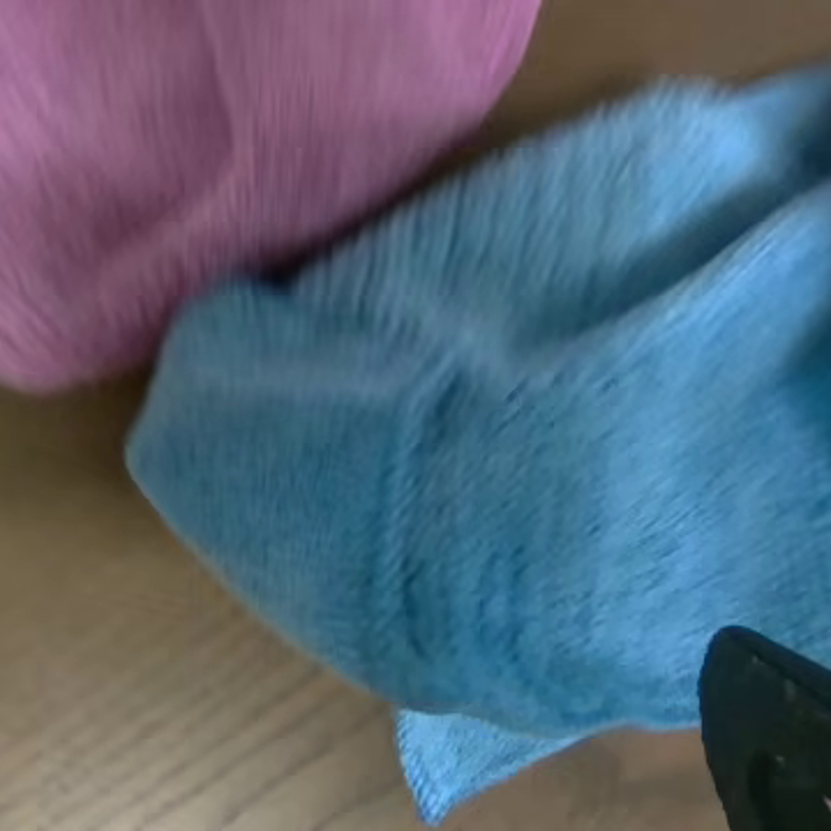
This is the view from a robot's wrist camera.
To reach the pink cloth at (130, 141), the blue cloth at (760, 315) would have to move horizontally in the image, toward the left.
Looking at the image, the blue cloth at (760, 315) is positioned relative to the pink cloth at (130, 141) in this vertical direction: down.
